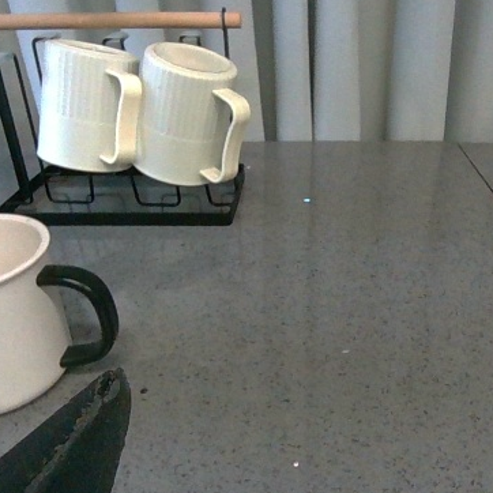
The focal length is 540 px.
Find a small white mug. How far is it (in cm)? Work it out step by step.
Location: (91, 85)
Endpoints: (85, 170), (94, 44)
Size in pixels = √((94 − 85)² + (170 − 44)²) = 126 px
Actual size ≈ 10.3 cm
Distance = focal length × actual size / size in pixels = 540 × 10.3 / 126 = 44.1 cm
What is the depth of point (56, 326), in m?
0.313
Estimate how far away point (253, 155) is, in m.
0.681
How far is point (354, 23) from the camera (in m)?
0.654
